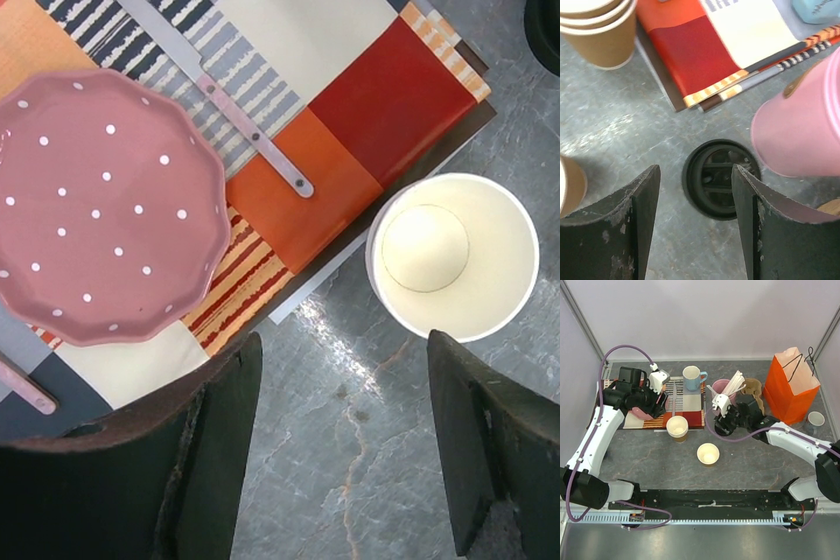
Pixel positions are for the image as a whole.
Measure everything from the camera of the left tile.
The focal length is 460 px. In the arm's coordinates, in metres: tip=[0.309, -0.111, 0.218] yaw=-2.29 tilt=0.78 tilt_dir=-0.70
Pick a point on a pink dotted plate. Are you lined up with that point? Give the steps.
Pink dotted plate: pixel (91, 205)
Going straight down, the gripper lands at: (352, 279)
Offset right in the picture ≈ -0.193 m
Offset up in the picture ≈ 0.058 m
Picture right, in the arm's axes = (cos(yaw), sin(yaw)) = (cos(-2.29), sin(-2.29)) = (-0.659, -0.752)
Picture up, in the arm's axes = (-sin(yaw), cos(yaw)) = (0.752, -0.659)
Move = offset right * picture right + offset up * picture up = -0.193 * (-0.659, -0.752) + 0.058 * (0.752, -0.659) = (0.171, 0.107) m
New position = tip + move = (0.309, -0.111) + (0.171, 0.107) = (0.480, -0.004) m
Distance to move = sqrt(0.171^2 + 0.107^2) = 0.202 m
Lined up (within 0.02 m)? 0.202 >= 0.02, so no
